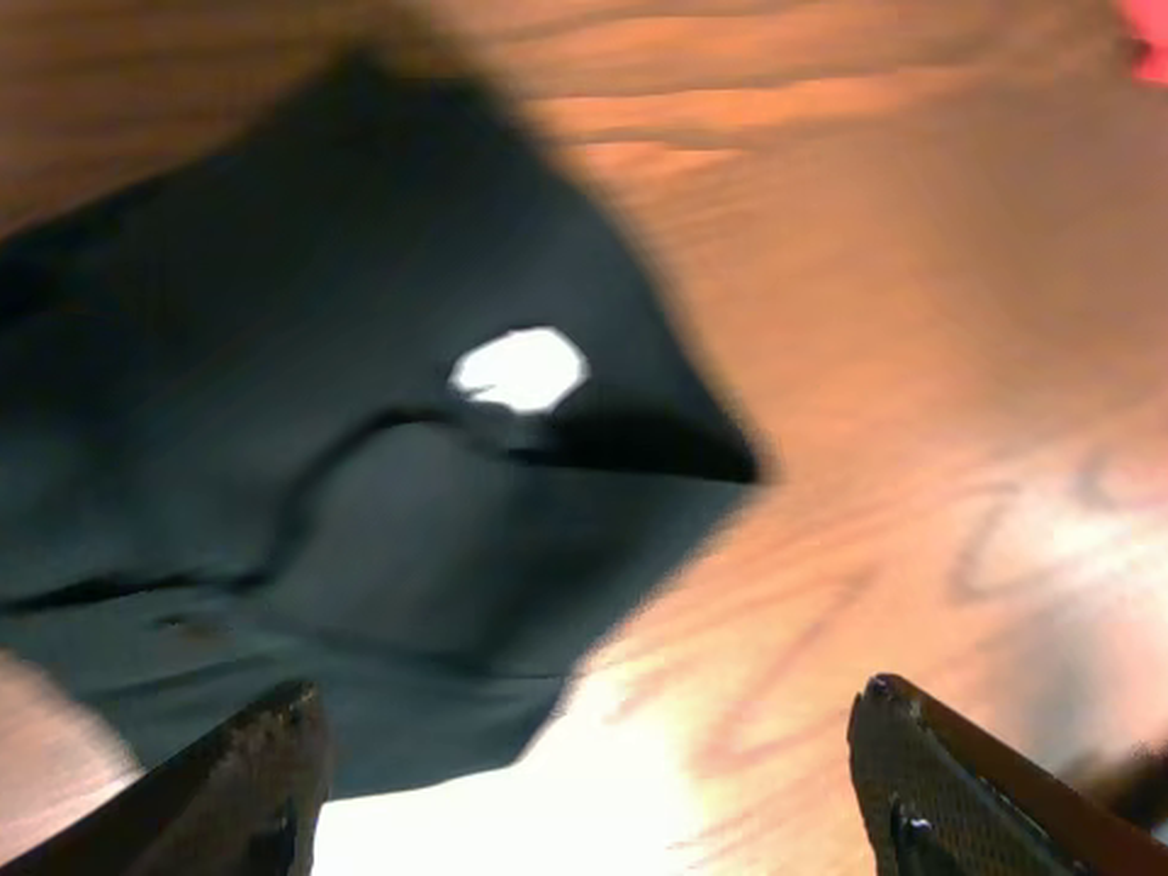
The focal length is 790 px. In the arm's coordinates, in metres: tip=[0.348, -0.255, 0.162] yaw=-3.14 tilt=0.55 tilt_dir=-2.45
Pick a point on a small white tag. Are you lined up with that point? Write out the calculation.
Small white tag: at (519, 373)
Where the gripper would land: (357, 492)
Error right in the image ≈ 0.053 m
Error up in the image ≈ 0.037 m
Image right, in the arm's axes = (cos(yaw), sin(yaw)) = (cos(-3.14), sin(-3.14)) = (-1.000, -0.002)
Image up, in the arm's axes = (-sin(yaw), cos(yaw)) = (0.002, -1.000)
Move = error right × image right + error up × image up = 0.053 × (-1.000, -0.002) + 0.037 × (0.002, -1.000) = (-0.053, -0.037) m
Target = tip + move = (0.348, -0.255) + (-0.053, -0.037) = (0.295, -0.292) m
Distance to move = √((-0.053)² + (-0.037)²) = 0.065 m
Lined up (within 0.02 m)? 0.065 ≥ 0.02, so no
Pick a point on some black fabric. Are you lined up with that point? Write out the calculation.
Black fabric: at (227, 512)
Where the gripper would land: (357, 492)
Error right in the image ≈ -0.037 m
Error up in the image ≈ -0.004 m
Image right, in the arm's axes = (cos(yaw), sin(yaw)) = (cos(-3.14), sin(-3.14)) = (-1.000, -0.002)
Image up, in the arm's axes = (-sin(yaw), cos(yaw)) = (0.002, -1.000)
Move = error right × image right + error up × image up = -0.037 × (-1.000, -0.002) + (-0.004) × (0.002, -1.000) = (0.037, 0.004) m
Target = tip + move = (0.348, -0.255) + (0.037, 0.004) = (0.385, -0.251) m
Distance to move = √(0.037² + 0.004²) = 0.037 m
Lined up (within 0.02 m)? 0.037 ≥ 0.02, so no
